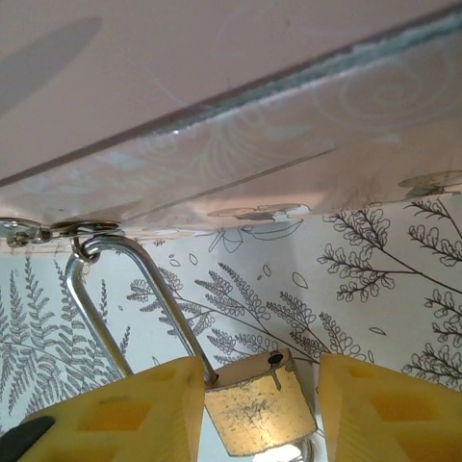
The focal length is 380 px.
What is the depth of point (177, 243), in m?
0.157
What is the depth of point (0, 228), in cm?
8.2
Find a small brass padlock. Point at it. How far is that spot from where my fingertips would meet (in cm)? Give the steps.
Where the fingertips would meet: pixel (261, 373), depth: about 9.3 cm
Small brass padlock: pixel (257, 406), depth: about 10.9 cm
Forward = object depth - fingertip depth = 10.9 - 9.3 = 1.6 cm
Right of the fingertips: about -0.1 cm
Down from the fingertips: about 1.6 cm
Total distance = sqrt(forward^2 + right^2 + down^2) = sqrt(1.6^2 + (-0.1)^2 + 1.6^2) = 2.3 cm
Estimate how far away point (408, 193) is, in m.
0.098
